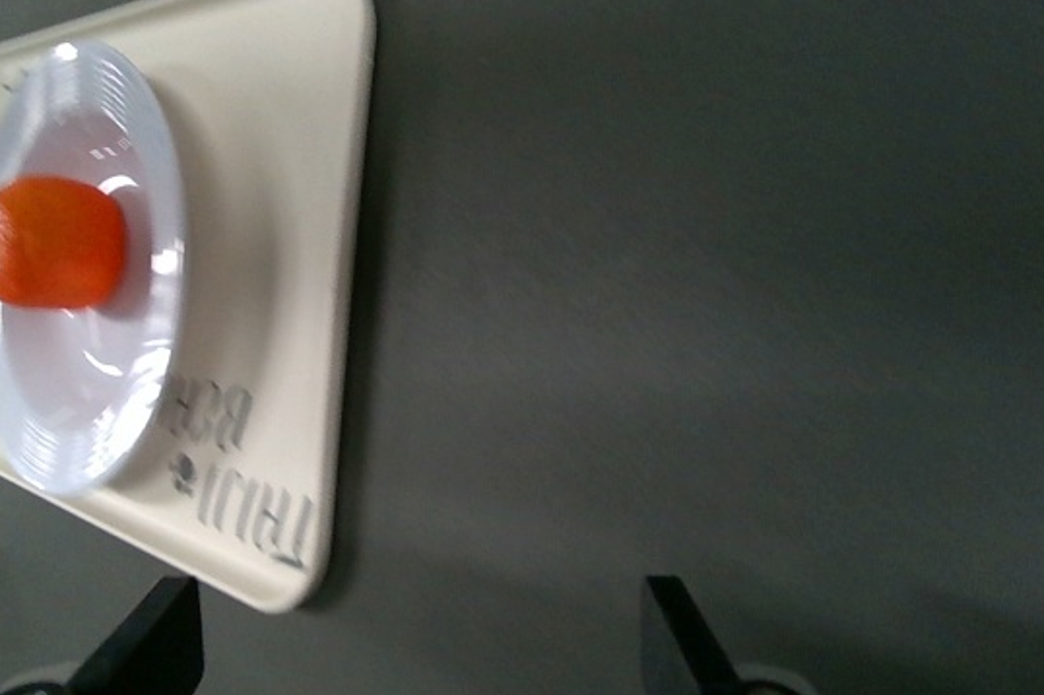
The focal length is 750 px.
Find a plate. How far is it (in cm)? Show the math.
Pixel: (68, 381)
Edge pixels: (63, 494), (82, 42)
Size in pixels = √((82 - 63)² + (494 - 42)²) = 452 px
Actual size ≈ 23.7 cm
Distance from the camera = focal length × actual size / size in pixels = 750 × 23.7 / 452 = 39.3 cm
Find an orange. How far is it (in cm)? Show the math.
Pixel: (51, 235)
Edge pixels: (50, 177), (50, 307)
Size in pixels = 307 - 177 = 130 px
Actual size ≈ 6.4 cm
Distance from the camera = focal length × actual size / size in pixels = 750 × 6.4 / 130 = 36.9 cm
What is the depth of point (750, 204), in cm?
20.4
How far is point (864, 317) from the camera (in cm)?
18.7
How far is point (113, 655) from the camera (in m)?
0.121
